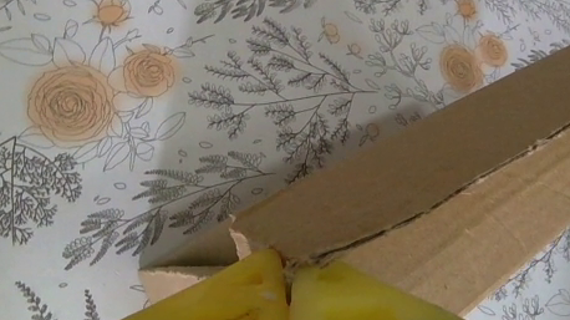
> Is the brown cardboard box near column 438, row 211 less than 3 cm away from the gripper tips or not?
nope
